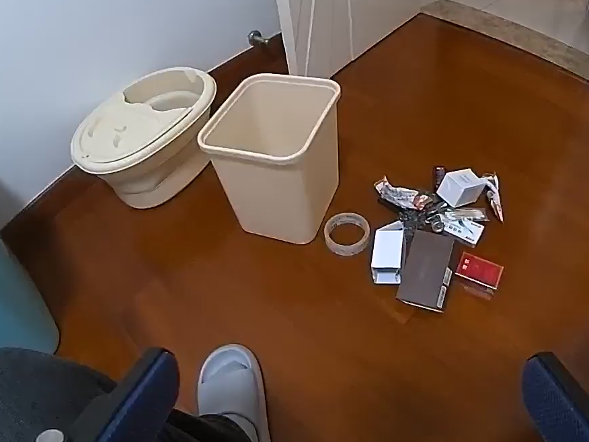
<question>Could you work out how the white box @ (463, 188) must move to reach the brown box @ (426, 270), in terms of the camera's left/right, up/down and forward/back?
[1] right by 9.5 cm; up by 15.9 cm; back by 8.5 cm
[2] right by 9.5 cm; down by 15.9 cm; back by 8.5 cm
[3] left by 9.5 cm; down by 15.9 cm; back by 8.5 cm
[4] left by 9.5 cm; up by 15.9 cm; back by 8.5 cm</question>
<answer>3</answer>
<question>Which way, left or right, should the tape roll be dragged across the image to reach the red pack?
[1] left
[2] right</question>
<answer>2</answer>
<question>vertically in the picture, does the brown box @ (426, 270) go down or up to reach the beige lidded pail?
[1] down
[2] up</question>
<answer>2</answer>
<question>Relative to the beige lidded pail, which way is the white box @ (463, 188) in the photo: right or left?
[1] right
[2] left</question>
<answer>1</answer>
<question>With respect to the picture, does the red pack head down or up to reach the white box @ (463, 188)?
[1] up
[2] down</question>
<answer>1</answer>
